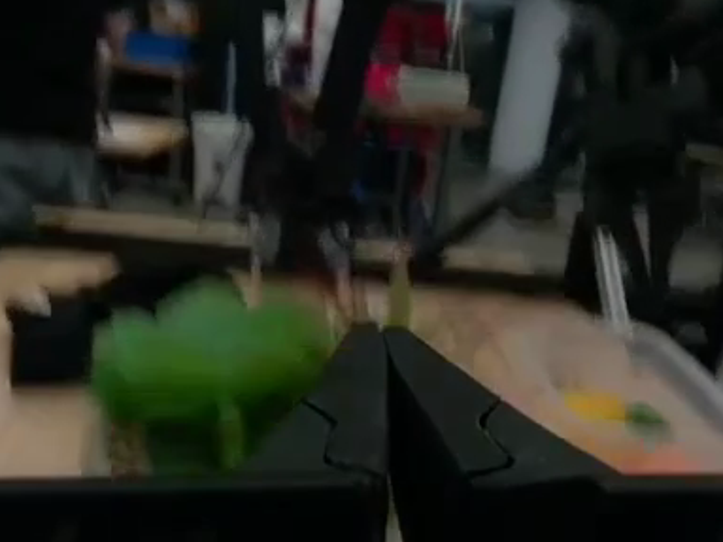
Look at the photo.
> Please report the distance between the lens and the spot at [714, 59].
40.1 cm
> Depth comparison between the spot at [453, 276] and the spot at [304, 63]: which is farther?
The spot at [304, 63]
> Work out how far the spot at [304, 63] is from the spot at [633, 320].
177.6 cm
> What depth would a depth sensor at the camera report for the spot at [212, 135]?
346.2 cm
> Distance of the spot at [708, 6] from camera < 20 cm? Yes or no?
No
